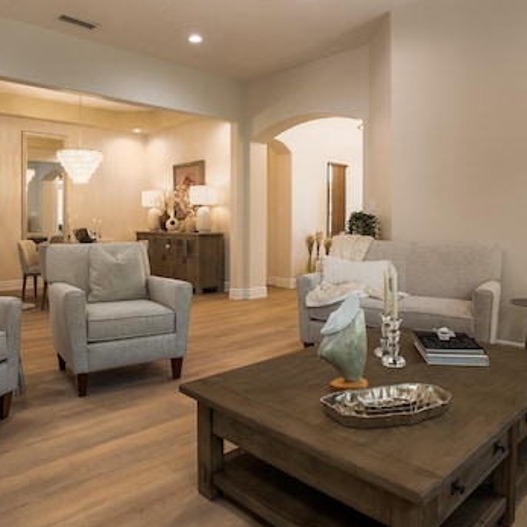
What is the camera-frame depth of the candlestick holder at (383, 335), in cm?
204.9
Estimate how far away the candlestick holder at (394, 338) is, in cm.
197.1
